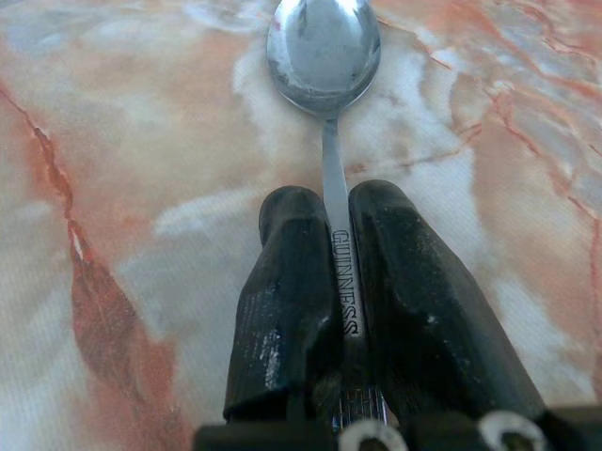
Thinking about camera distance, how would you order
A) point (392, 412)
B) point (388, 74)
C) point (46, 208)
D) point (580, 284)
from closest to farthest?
1. point (392, 412)
2. point (580, 284)
3. point (46, 208)
4. point (388, 74)

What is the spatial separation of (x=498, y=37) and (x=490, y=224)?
0.09 meters

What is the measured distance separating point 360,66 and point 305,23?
0.03 m

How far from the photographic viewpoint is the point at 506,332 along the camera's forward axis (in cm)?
8.8

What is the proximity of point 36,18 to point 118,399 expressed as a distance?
192mm

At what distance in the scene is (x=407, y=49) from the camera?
0.15 m

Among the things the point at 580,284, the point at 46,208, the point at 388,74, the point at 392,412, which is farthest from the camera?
the point at 388,74

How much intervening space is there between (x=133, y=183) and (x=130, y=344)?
0.05 m

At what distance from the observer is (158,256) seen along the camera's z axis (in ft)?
0.35

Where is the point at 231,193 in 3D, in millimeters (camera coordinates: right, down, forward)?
(-21, -9, 116)

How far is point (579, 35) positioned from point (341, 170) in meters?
0.12

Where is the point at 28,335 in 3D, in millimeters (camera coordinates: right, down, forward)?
(-70, 30, 96)

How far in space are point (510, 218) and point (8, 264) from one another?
0.14 metres

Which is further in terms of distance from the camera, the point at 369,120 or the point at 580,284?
the point at 369,120

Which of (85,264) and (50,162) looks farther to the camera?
(50,162)

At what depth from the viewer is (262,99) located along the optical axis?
137mm

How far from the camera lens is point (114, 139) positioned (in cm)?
13.3

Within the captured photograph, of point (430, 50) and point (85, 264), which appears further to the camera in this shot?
point (430, 50)

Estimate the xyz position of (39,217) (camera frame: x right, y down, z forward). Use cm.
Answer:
(-8.2, -0.1, 11.7)

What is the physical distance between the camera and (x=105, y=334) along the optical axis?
95 millimetres

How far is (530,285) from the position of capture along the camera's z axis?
0.311 feet

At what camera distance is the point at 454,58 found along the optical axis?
14.5 centimetres

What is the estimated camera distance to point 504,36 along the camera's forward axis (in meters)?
0.15
